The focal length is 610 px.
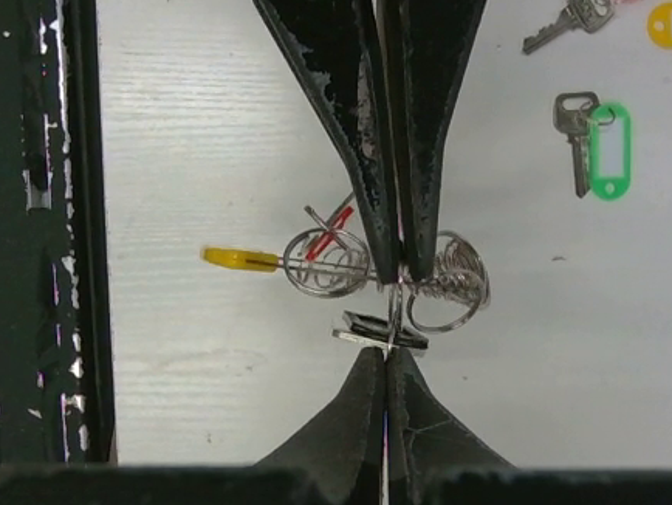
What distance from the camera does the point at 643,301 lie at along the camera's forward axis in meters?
0.299

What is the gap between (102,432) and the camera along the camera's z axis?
298 mm

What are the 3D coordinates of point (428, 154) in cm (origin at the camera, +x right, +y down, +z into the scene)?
(1.8, -1.8, 11.4)

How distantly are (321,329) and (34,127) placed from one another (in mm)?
162

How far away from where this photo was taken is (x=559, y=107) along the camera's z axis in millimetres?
298

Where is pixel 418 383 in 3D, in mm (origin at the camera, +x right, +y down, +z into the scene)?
(16, 25, 115)

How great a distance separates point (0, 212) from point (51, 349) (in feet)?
0.220

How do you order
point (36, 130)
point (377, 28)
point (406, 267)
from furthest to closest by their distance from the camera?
point (36, 130), point (406, 267), point (377, 28)

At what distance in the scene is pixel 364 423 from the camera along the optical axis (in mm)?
94

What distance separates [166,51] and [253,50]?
0.040m

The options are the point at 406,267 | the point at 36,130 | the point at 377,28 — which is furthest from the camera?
the point at 36,130

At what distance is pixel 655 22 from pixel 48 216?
1.024 feet

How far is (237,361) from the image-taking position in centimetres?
29.8

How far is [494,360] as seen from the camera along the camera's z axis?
299mm

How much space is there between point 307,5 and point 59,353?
0.830 feet

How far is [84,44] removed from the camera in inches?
11.68

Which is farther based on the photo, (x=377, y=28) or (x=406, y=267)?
(x=406, y=267)

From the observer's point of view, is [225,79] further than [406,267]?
Yes

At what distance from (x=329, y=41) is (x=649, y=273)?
26.4 cm

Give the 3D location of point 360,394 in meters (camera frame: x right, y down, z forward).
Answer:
(0.004, 0.026, 0.108)

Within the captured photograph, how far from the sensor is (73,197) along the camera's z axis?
11.67 inches

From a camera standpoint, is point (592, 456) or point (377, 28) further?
point (592, 456)

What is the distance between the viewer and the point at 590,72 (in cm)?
29.9
